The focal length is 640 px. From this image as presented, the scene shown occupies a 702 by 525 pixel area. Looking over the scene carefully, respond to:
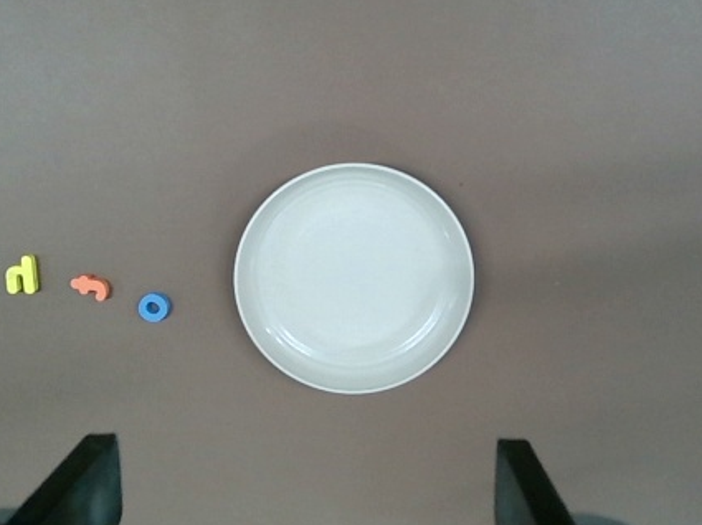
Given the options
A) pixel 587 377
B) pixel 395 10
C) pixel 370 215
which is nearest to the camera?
pixel 395 10

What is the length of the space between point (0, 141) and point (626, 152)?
20.54 inches

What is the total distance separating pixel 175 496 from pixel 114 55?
0.40 m

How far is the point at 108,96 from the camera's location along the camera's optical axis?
0.51 m

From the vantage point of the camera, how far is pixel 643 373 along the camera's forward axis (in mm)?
577

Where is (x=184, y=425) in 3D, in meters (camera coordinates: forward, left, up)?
(0.589, 0.151, -0.147)

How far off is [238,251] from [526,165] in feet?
0.81

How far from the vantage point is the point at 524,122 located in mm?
521

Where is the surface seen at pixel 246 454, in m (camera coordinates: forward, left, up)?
(0.597, 0.095, -0.175)

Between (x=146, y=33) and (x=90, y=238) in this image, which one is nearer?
(x=146, y=33)

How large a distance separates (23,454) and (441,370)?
1.277 feet

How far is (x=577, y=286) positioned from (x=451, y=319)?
0.12 m

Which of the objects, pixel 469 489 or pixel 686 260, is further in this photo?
pixel 469 489

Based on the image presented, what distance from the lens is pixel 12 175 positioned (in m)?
0.53

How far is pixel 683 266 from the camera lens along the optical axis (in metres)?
0.55

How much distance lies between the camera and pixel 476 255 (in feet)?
1.80

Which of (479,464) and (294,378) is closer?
(294,378)

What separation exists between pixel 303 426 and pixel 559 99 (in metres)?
0.36

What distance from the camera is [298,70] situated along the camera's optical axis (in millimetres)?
510

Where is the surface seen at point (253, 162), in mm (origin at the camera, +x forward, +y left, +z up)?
(529, 81, 83)

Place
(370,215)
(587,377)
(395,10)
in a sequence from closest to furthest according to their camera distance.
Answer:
(395,10) < (370,215) < (587,377)

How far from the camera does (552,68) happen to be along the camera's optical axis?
0.51 meters

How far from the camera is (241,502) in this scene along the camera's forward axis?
1.997 ft
